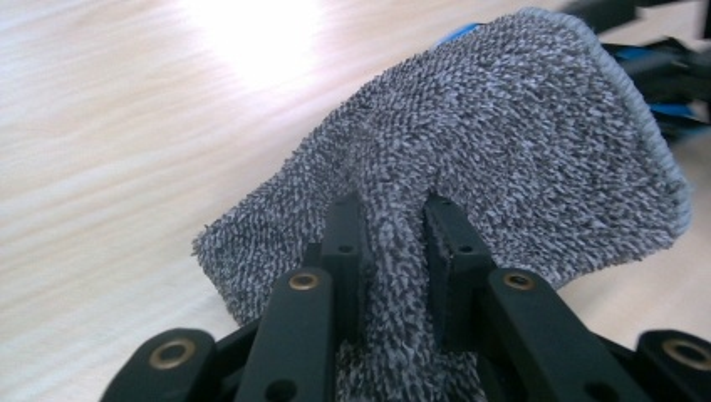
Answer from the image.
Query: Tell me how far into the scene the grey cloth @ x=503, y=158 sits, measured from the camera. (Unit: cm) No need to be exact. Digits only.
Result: 9
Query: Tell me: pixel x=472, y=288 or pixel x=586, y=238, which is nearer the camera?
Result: pixel x=472, y=288
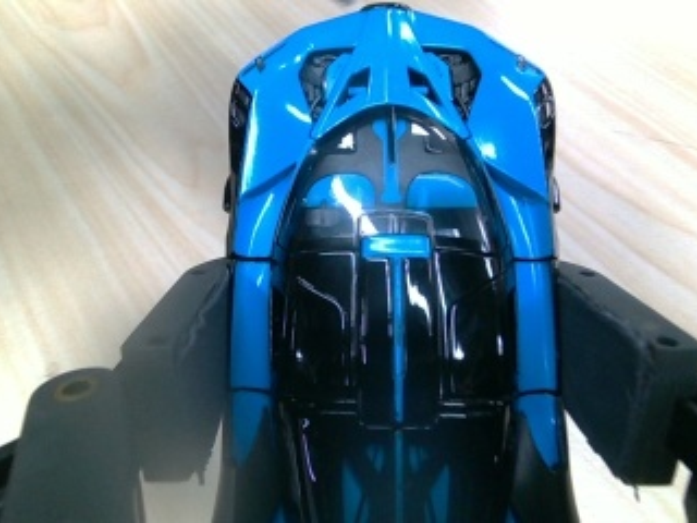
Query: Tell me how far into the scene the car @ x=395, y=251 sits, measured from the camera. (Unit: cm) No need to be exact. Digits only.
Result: 8
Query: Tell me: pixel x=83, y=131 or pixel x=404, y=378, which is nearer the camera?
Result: pixel x=404, y=378
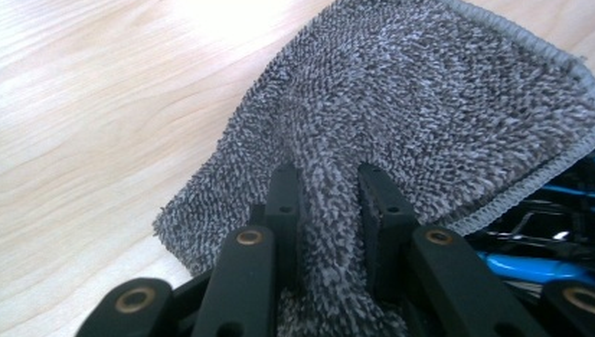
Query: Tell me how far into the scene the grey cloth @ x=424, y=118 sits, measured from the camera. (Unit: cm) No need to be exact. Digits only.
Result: 10
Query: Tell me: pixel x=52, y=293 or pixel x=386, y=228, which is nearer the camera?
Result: pixel x=386, y=228
